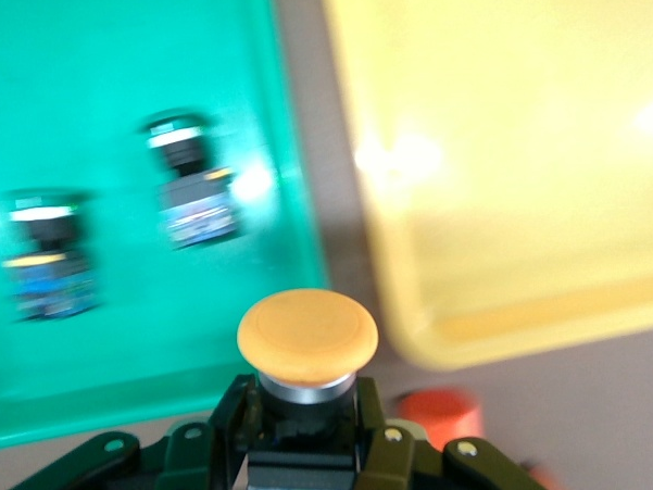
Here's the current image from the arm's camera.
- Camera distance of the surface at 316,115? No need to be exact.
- 27 centimeters
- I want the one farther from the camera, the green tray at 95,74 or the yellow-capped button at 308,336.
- the green tray
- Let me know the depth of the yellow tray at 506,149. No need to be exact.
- 27 centimeters
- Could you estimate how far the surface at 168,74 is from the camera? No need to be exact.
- 27 centimeters
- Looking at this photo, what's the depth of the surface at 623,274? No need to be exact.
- 28 centimeters
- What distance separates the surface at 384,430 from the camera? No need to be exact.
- 12 centimeters
